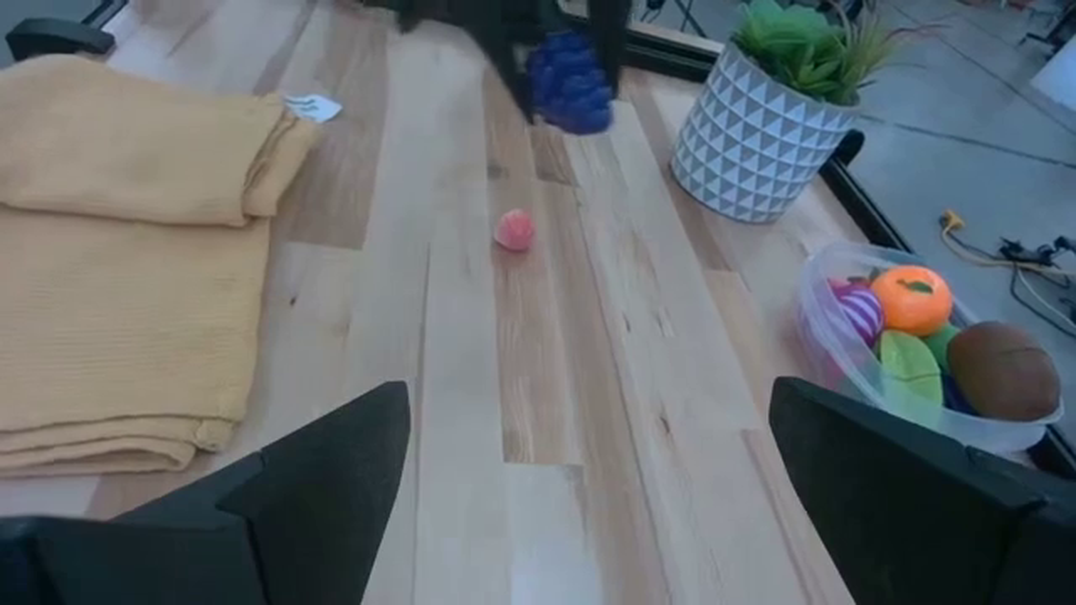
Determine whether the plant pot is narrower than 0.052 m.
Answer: no
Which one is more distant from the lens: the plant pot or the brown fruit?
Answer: plant pot
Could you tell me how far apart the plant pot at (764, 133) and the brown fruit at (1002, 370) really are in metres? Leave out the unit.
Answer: 0.239
